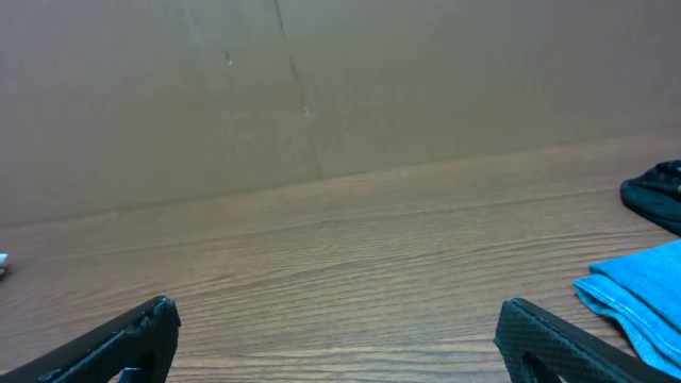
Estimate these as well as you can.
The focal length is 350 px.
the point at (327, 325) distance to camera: 33 cm
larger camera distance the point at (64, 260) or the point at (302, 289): the point at (64, 260)
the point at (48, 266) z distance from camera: 56 cm
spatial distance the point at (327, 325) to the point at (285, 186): 36 cm
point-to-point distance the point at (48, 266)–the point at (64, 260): 2 cm
